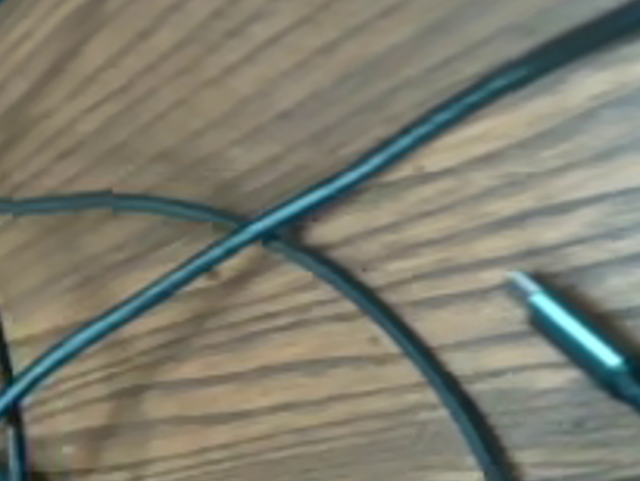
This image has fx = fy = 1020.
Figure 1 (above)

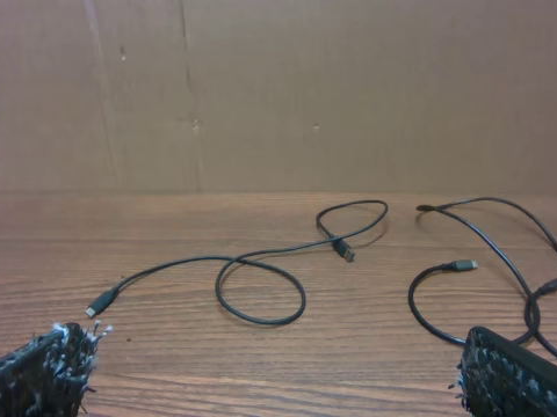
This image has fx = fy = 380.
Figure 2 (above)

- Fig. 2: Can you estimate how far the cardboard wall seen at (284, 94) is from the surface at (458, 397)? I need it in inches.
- 17.7 in
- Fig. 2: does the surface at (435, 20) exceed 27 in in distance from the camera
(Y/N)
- N
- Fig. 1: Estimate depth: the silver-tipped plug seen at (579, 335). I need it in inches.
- 7.4 in
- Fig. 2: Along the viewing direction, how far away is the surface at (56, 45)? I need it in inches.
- 22.4 in
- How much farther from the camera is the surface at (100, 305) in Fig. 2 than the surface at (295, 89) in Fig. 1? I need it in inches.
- 5.7 in
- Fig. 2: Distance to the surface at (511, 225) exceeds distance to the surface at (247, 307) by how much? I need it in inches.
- 5.3 in
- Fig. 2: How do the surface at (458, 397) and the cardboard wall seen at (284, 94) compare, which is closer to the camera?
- the surface at (458, 397)
